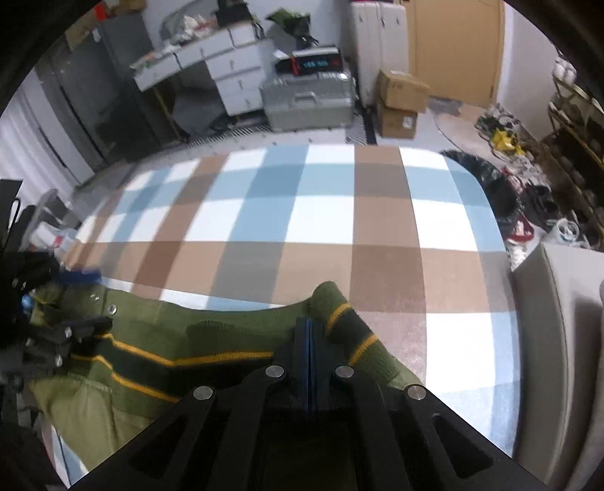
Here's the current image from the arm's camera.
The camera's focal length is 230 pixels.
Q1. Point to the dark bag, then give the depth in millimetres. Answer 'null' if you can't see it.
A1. column 495, row 189, 409 mm

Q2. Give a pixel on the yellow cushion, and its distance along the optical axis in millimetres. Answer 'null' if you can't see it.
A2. null

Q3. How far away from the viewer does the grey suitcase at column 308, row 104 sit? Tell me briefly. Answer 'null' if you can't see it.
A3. The camera sees the grey suitcase at column 308, row 104 at a depth of 912 mm.

